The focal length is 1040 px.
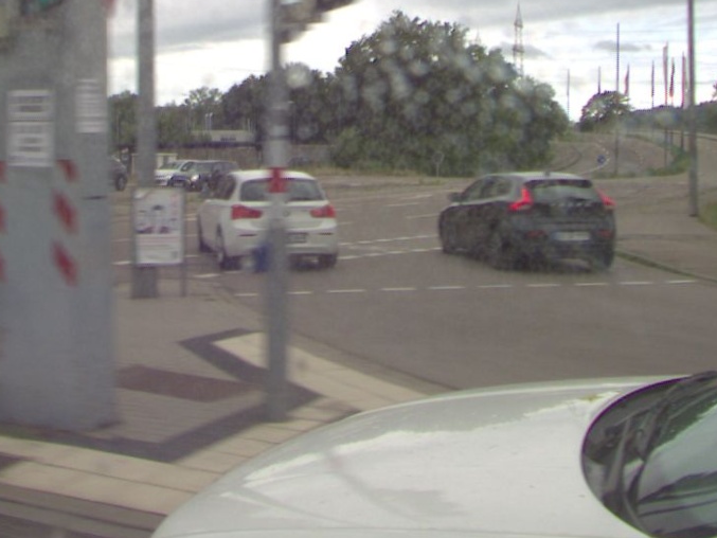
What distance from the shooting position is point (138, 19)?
1175 cm

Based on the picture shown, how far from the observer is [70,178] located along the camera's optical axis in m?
5.65

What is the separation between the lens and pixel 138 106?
38.8 ft

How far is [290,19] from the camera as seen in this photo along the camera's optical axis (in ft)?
19.9

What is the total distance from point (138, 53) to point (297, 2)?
622 cm

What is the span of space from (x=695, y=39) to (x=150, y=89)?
21.3 metres

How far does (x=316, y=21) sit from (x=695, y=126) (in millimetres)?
25376

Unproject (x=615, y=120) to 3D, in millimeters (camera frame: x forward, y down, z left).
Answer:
(82863, -11150, -19385)

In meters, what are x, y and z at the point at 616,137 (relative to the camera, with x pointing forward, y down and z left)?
(82.95, -9.86, -19.39)

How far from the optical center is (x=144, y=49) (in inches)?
462

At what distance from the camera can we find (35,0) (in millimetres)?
5325

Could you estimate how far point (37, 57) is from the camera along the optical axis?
568 cm

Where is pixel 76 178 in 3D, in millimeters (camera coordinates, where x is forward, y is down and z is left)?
(5693, -482, 1597)

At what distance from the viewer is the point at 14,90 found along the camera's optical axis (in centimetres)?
6629

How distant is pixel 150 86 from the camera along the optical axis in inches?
467
